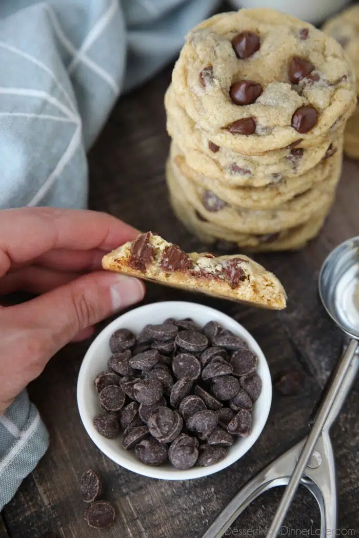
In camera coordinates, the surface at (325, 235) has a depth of 44 cm.
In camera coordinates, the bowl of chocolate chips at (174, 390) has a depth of 35 cm.
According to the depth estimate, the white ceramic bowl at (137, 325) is 38 cm from the camera.
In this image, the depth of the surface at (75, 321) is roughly 36 cm.
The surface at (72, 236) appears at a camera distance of 38 cm.
